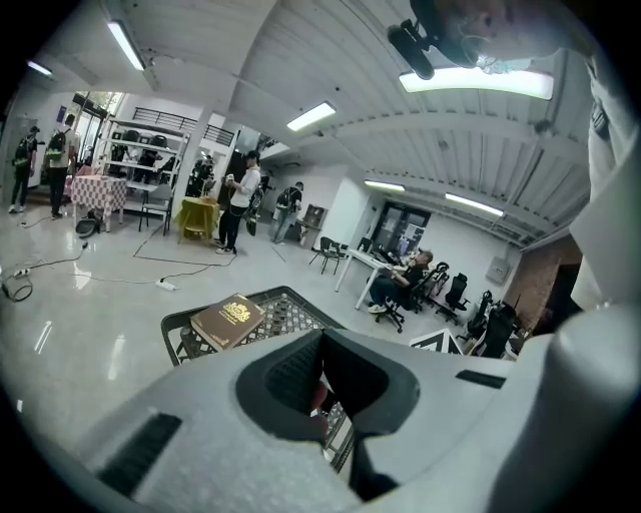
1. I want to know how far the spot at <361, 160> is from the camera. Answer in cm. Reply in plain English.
The depth of the spot at <361, 160> is 358.3 centimetres.
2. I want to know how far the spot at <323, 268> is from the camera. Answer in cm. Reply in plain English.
The depth of the spot at <323, 268> is 333.3 centimetres.
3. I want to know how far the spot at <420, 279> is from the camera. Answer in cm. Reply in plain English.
The depth of the spot at <420, 279> is 192.3 centimetres.
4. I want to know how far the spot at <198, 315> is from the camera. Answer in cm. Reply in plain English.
The depth of the spot at <198, 315> is 37.1 centimetres.
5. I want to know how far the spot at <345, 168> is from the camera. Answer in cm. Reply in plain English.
The depth of the spot at <345, 168> is 395.1 centimetres.
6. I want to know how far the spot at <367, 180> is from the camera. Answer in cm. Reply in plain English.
The depth of the spot at <367, 180> is 395.2 centimetres.
